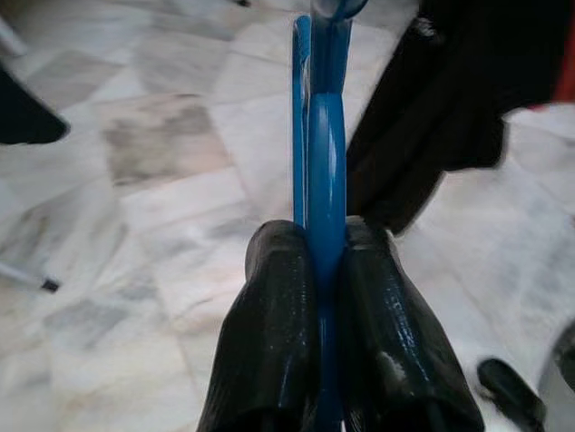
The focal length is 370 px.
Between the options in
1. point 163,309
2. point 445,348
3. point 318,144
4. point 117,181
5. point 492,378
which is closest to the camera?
point 445,348

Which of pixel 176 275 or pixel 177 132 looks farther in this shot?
pixel 177 132

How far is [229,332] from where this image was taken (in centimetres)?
6.2

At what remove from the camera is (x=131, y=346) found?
788 mm

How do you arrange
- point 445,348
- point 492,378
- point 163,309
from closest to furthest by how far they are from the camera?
point 445,348 → point 492,378 → point 163,309

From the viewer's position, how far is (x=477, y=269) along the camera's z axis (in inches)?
32.13

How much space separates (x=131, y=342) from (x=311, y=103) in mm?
838

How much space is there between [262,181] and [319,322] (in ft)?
2.85

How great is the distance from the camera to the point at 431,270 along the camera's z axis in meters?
0.83

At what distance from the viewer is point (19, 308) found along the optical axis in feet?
2.78

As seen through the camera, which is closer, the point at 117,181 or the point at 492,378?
the point at 492,378

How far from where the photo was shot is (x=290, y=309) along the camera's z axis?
0.199ft

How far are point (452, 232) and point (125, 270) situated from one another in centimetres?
77.4

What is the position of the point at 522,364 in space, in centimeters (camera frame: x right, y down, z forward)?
(45.9, 28.9, 70.5)

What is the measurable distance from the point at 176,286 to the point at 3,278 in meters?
0.43

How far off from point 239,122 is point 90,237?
1.594 feet

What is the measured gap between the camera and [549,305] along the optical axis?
75.7 centimetres

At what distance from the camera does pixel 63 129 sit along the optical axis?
0.82 m

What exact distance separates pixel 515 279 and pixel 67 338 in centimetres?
99.2

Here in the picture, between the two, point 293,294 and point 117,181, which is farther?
point 117,181

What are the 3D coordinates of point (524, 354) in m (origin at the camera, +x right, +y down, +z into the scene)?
(0.468, 0.273, 0.714)

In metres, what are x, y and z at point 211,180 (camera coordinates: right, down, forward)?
(-0.195, -0.092, 0.948)

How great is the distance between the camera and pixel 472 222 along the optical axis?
2.850 ft
